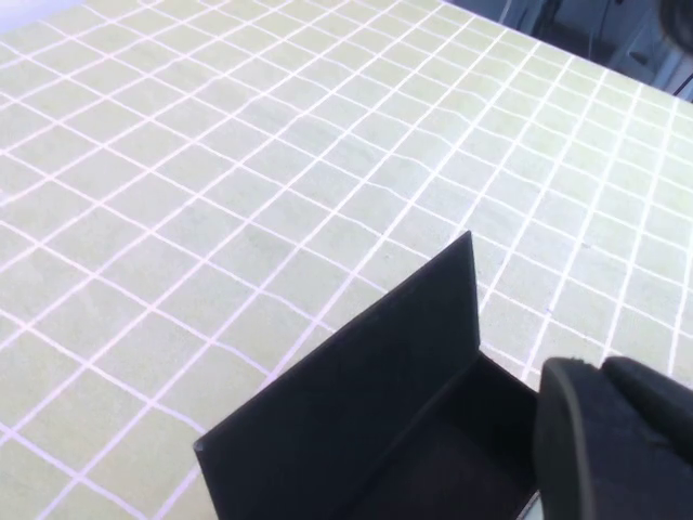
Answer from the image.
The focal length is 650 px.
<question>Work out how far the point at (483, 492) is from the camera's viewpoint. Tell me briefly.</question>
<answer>Roughly 30.4 centimeters.</answer>
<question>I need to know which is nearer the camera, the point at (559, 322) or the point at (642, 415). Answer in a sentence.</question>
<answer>It looks like the point at (642, 415) is nearer.</answer>
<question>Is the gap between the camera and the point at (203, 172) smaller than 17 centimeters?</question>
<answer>No</answer>
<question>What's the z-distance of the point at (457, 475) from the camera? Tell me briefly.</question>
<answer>30.7 centimeters or so.</answer>
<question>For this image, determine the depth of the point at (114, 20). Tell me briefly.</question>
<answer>54.1 centimeters.</answer>
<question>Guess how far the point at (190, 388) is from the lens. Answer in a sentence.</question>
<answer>That's 32.2 centimeters.</answer>
